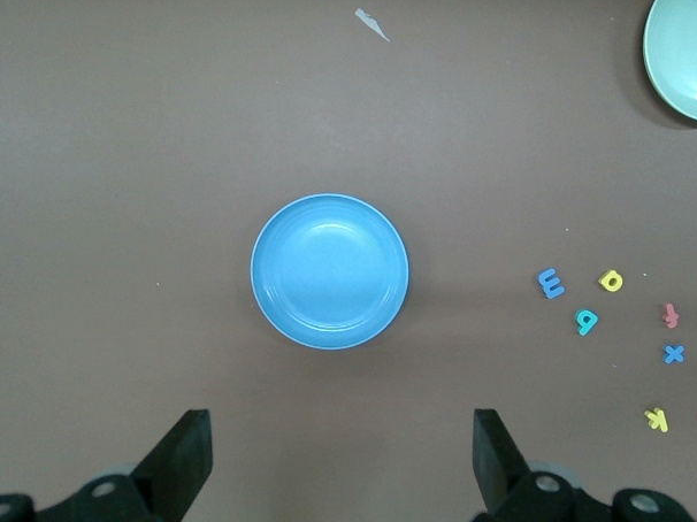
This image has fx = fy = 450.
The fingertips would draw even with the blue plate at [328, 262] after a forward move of 0.415 m.
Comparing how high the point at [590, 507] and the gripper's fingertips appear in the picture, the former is lower.
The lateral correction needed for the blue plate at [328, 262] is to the left.
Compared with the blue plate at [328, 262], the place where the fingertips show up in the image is lower.
